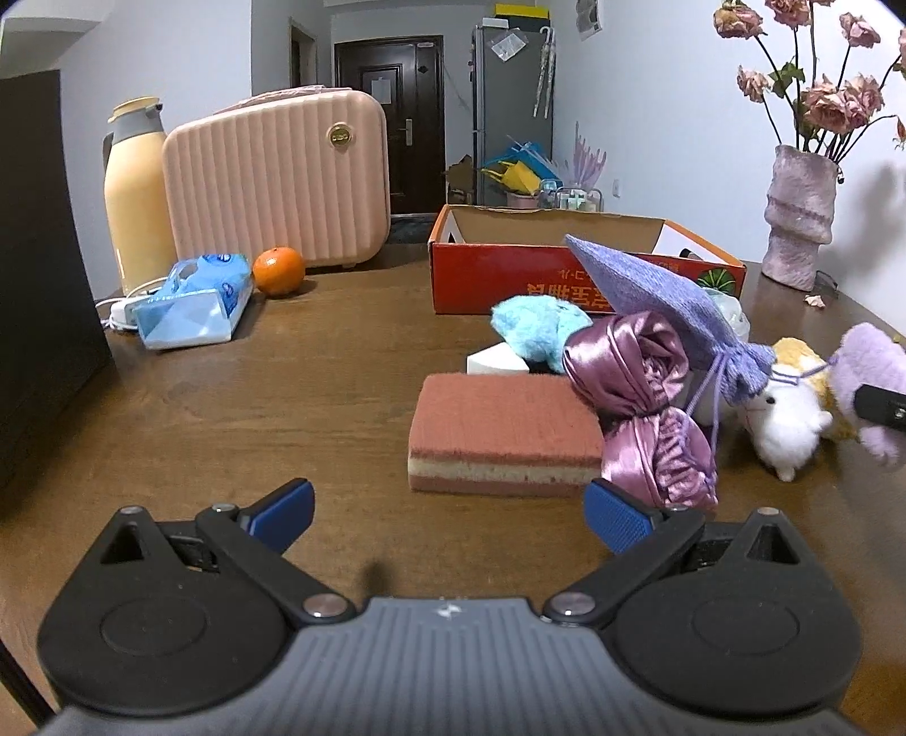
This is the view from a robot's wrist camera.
Prompt: Looking at the picture, what's the actual width of the layered pink sponge block near [504, 432]? I need it in centimetres. Return JSON.
Response: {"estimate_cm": 9.6}

Prompt: Between the shaggy turquoise plush and the glossy tissue pack, what's closest to the camera? Return JSON.
Response: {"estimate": "shaggy turquoise plush"}

Prompt: Quick check: how far is the smooth white block near [493, 359] from the glossy tissue pack near [193, 302]? I need it in centimetres. Return JSON.
Response: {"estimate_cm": 28.0}

Prompt: I'd like to know the distance between the knitted lavender drawstring pouch near [656, 299] and the layered pink sponge block near [504, 432]. I need it in centimetres. Return JSON.
Response: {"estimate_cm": 10.2}

Prompt: Checking: how far is the ribbed pink case from my camera right now? I need it in centimetres. Return JSON.
Response: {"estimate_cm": 45.3}

Prompt: How far apart, point to point, are the open red cardboard box near [509, 273] and the shaggy turquoise plush near [539, 326]? I need it in centimetres. Return JSON.
Response: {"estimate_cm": 10.3}

